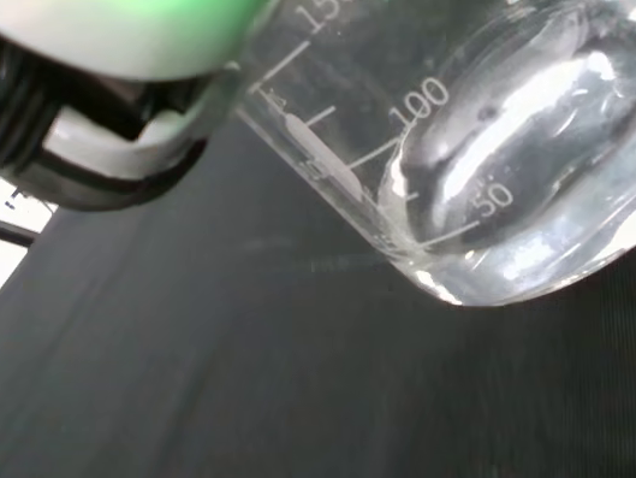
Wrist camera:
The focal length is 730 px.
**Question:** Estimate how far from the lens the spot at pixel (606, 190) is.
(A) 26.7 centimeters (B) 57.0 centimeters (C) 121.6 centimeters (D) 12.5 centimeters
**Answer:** D

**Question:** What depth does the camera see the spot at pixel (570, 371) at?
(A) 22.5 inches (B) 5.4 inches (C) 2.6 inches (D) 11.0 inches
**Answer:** B

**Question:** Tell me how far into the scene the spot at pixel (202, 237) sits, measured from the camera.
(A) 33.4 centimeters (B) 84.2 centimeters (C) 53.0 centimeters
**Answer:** A

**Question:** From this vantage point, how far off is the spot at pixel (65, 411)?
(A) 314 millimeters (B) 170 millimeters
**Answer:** A

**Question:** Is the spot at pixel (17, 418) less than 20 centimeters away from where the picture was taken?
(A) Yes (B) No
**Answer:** B

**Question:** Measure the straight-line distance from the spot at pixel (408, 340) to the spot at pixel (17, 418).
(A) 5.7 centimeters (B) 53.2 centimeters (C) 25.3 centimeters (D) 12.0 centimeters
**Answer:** C

